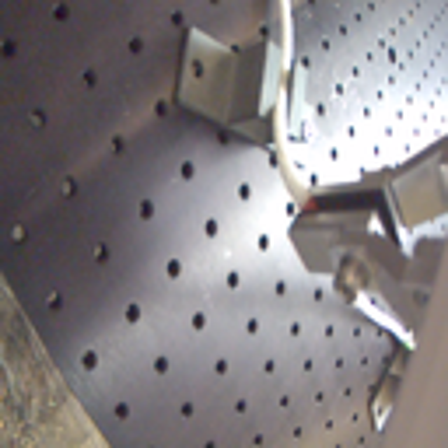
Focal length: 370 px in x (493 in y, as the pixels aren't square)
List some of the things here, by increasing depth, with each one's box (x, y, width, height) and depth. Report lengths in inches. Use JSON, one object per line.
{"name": "metal pegboard", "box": [0, 0, 448, 448], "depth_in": 6.3}
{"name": "gray metal bracket", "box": [178, 28, 126, 116], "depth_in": 7.0}

